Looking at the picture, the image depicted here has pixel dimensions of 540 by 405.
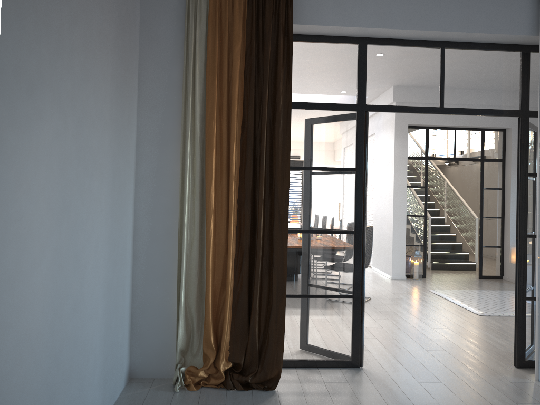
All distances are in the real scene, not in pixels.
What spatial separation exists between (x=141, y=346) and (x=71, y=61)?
221cm

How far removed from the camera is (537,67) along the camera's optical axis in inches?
155

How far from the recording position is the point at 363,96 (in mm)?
3830

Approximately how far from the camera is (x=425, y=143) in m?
8.34

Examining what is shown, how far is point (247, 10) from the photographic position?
3507 millimetres

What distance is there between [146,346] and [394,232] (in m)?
5.56

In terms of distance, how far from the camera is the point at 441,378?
362cm

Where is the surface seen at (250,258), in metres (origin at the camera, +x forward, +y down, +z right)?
(3.45, 0.50, -0.14)

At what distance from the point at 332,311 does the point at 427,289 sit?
4.03 metres

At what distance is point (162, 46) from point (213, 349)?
7.45 ft

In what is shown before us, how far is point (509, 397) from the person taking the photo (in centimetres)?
330

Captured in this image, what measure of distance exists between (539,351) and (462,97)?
2.10m

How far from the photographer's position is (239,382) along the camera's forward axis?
3337 millimetres

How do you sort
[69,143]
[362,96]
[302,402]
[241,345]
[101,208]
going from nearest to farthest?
[69,143] → [101,208] → [302,402] → [241,345] → [362,96]

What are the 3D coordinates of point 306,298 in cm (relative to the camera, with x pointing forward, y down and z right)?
(379, 87, 30)

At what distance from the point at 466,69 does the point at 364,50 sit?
2.87ft

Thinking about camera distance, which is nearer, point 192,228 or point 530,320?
point 192,228

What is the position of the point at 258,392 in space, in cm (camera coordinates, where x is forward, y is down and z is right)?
(328, 142, -8)

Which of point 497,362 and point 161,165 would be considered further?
point 497,362

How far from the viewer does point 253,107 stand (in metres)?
3.46

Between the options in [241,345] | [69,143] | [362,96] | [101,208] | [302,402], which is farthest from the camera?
[362,96]

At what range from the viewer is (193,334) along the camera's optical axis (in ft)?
11.3

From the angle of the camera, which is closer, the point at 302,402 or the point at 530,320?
the point at 302,402
